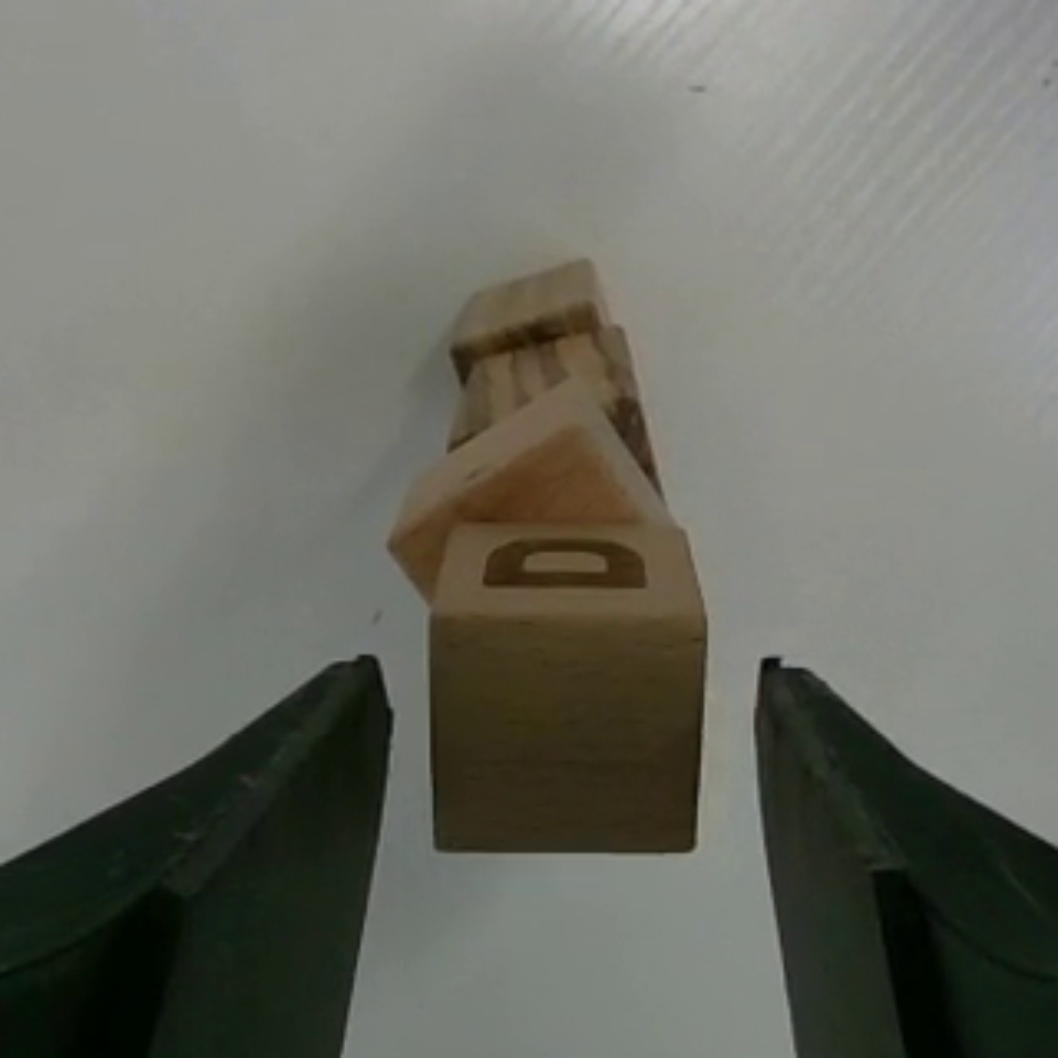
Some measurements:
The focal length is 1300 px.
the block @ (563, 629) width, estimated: 3 centimetres
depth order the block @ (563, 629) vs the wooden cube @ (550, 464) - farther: The wooden cube
